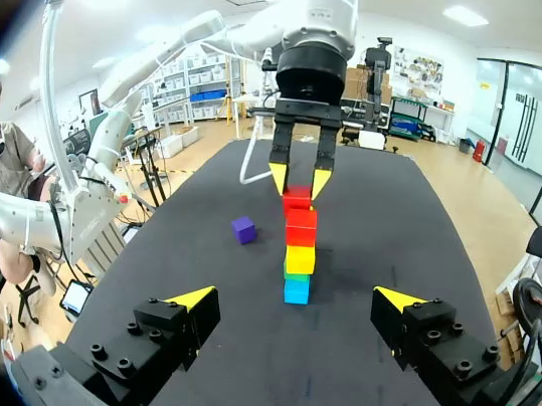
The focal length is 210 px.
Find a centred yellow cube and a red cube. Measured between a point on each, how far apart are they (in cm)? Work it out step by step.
Centred yellow cube: at (300, 257), depth ≈ 22.6 cm
Red cube: at (302, 220), depth ≈ 21.9 cm
Gap across the image ≈ 4.0 cm
Depth gap = 22.6 - 21.9 = 0.7 cm
Distance = √(gap across the image² + depth gap²) = √(4.0² + 0.7²) = 4.1 cm
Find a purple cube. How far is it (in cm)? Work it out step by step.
Pixel: (243, 228)
Edges: (238, 218), (250, 241)
Apparent size = √((250 - 238)² + (241 - 218)²) = 26 px
True size ≈ 4.2 cm
Distance = focal length · true size / apparent size = 210 · 4.2 / 26 = 33.9 cm
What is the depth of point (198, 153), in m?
2.51
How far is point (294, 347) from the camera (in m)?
0.22
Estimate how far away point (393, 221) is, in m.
0.41
